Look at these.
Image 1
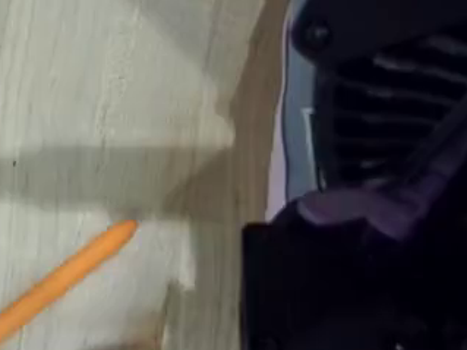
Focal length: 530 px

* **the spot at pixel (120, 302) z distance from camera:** 9.3 in.
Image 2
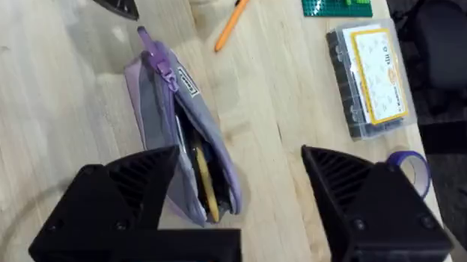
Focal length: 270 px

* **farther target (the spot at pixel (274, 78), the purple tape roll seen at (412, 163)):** The purple tape roll seen at (412, 163).
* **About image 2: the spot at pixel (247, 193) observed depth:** 15.6 in.
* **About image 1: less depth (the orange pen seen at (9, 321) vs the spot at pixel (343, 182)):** The spot at pixel (343, 182).
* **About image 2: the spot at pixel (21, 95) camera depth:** 12.0 in.
